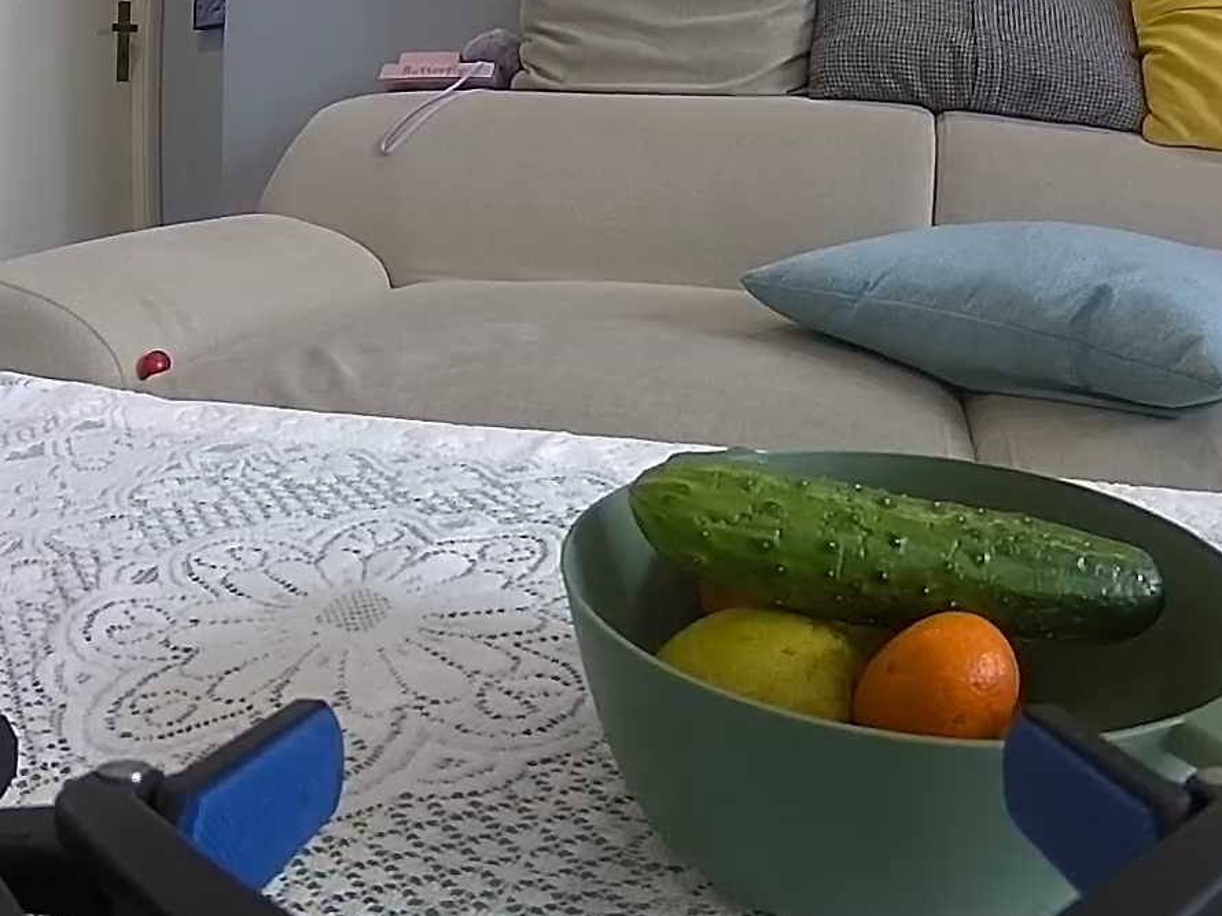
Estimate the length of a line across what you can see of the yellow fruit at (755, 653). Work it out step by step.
True size ≈ 5.2 cm
Opposite edges: (680, 631), (854, 682)
Size in pixels = √((854 − 680)² + (682 − 631)²) = 181 px
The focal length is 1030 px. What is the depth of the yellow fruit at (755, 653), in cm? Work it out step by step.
Depth = focal length × true size / size in pixels = 1030 × 5.2 / 181 = 29.6 cm
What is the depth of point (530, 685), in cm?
36.4
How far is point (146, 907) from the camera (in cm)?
6.5
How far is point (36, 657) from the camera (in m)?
0.34
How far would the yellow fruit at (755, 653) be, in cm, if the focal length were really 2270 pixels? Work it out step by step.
Depth = focal length × true size / size in pixels = 2270 × 5.2 / 181 = 65.2 cm
